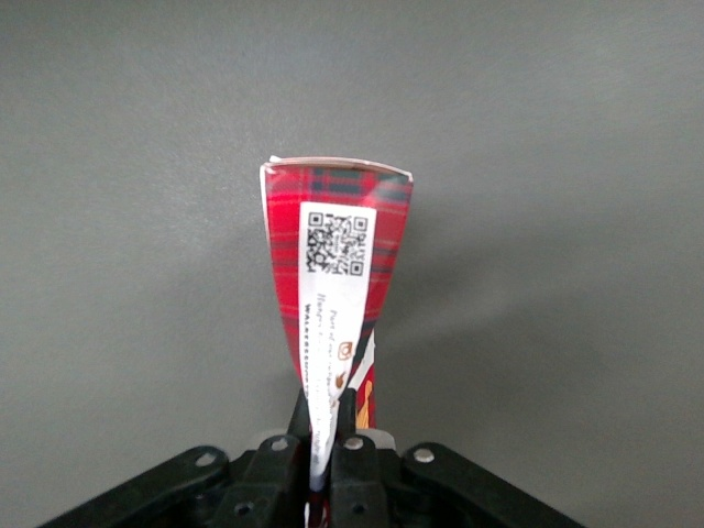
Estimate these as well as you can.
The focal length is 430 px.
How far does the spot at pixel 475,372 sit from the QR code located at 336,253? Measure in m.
About 0.182 m apart.
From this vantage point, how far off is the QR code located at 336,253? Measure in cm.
About 10.8 cm.
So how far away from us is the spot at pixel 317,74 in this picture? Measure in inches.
It's roughly 9.3 in from the lens.
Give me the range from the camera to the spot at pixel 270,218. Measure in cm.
Close to 11.1 cm.
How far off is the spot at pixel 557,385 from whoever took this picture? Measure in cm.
The camera is 26.1 cm from the spot at pixel 557,385.
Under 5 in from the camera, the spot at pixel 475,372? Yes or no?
no
